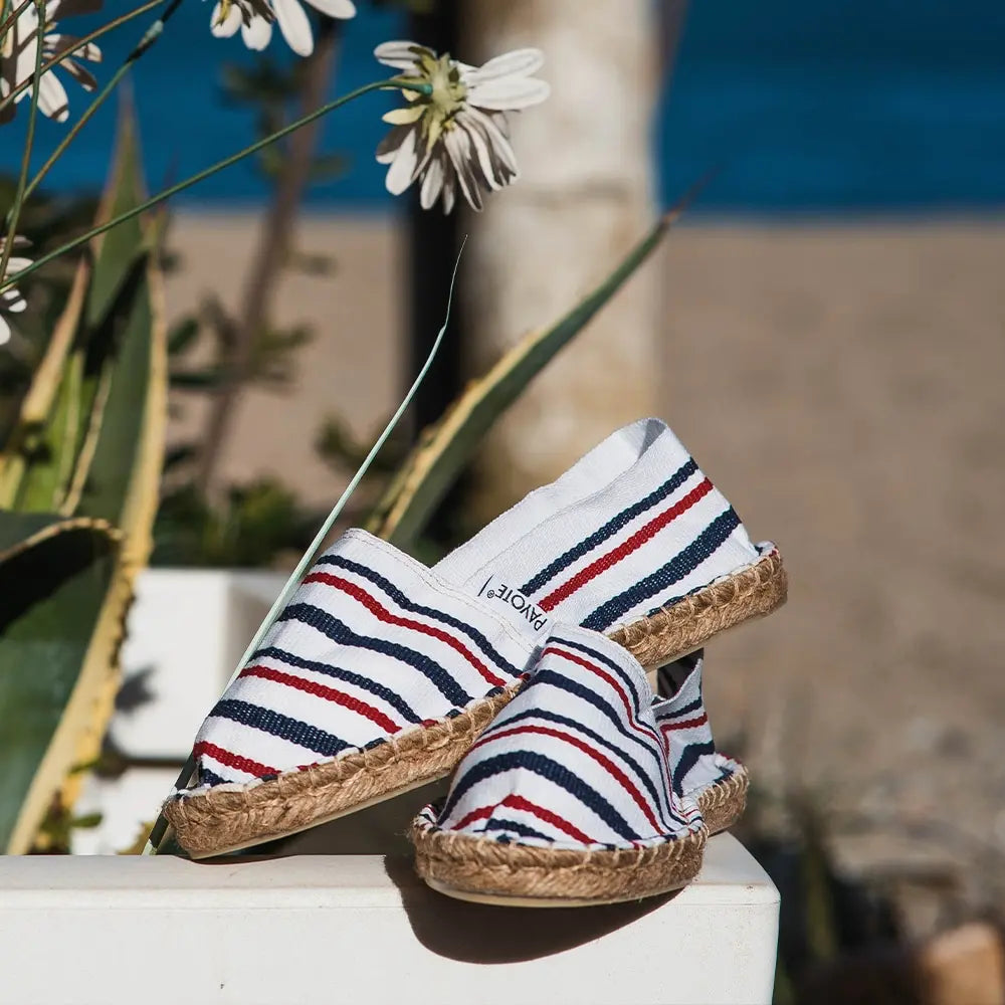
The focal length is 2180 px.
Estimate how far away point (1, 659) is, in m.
0.959
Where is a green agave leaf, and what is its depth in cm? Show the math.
Position in the image: (490, 405)
Opposite edges: (373, 532), (689, 194)
Apparent size = √((689 − 373)² + (532 − 194)²) = 463 px
True size ≈ 21.6 cm
Distance = focal length × true size ÷ apparent size = 2180 × 21.6 ÷ 463 = 101.7 cm
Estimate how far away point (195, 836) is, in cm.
73.6
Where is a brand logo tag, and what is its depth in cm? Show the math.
Position in the image: (515, 604)
Opposite edges: (484, 584), (547, 626)
Apparent size = √((547 − 484)² + (626 − 584)²) = 76 px
True size ≈ 2.7 cm
Distance = focal length × true size ÷ apparent size = 2180 × 2.7 ÷ 76 = 77.4 cm
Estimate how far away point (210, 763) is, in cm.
73.9
